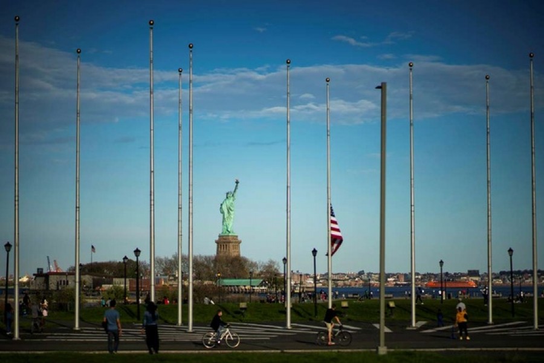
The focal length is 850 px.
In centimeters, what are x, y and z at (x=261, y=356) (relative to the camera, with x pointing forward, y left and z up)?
(3195, 40, -655)

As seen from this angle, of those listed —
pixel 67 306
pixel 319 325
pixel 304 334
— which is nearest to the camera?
pixel 304 334

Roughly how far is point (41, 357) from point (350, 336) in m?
14.5

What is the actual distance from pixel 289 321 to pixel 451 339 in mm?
11424

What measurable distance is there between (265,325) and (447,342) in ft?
57.4

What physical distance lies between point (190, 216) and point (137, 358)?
74.3ft

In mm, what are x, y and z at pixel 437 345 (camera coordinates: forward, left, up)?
(39344, -7618, -7534)

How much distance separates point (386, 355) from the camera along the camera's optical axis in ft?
104

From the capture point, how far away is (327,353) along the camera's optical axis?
33.8 m

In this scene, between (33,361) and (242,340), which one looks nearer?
(33,361)

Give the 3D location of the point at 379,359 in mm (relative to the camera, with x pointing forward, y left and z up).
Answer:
(30578, -3864, -6375)

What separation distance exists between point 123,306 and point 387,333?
1064 inches

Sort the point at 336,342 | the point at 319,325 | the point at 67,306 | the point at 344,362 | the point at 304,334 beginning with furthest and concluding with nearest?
the point at 67,306
the point at 319,325
the point at 304,334
the point at 336,342
the point at 344,362

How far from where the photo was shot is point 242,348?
3738 centimetres

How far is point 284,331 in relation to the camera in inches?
1962

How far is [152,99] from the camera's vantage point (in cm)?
4900

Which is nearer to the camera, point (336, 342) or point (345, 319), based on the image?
point (336, 342)

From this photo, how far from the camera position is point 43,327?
164ft

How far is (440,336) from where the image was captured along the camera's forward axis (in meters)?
46.2

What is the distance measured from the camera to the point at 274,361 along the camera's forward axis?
2997cm

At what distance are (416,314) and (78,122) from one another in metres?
32.1

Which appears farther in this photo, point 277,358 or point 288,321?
point 288,321

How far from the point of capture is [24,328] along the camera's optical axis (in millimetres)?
52188
